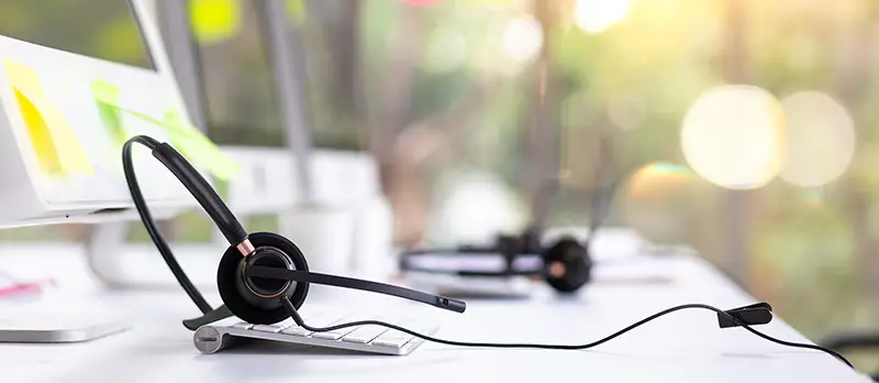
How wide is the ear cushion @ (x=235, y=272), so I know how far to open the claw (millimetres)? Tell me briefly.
The breadth of the ear cushion @ (x=235, y=272) is about 57 mm.

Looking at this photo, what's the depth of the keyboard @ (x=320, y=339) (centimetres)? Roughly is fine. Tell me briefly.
The estimated depth of the keyboard @ (x=320, y=339) from the camera is 80 cm.

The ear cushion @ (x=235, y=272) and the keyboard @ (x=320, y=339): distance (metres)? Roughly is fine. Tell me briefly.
The distance from the ear cushion @ (x=235, y=272) to the keyboard @ (x=320, y=339) is 0.07 m.

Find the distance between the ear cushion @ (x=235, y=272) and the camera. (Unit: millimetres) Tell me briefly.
From where the picture was taken, the ear cushion @ (x=235, y=272) is about 806 mm away.

